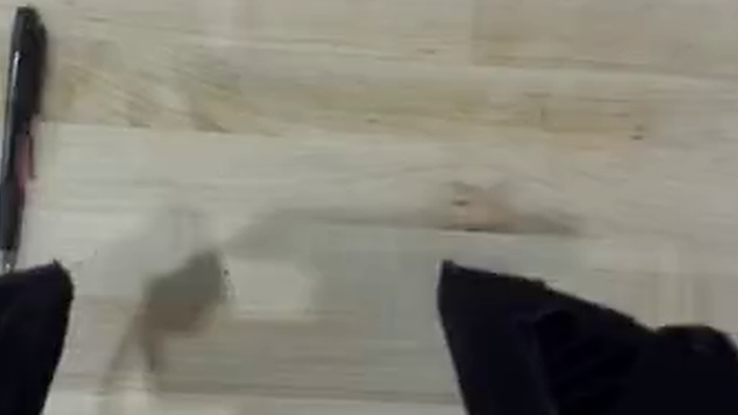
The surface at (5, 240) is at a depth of 39 centimeters.
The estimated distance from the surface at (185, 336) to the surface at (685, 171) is 29 centimeters.
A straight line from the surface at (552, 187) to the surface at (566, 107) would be 4 centimeters long.
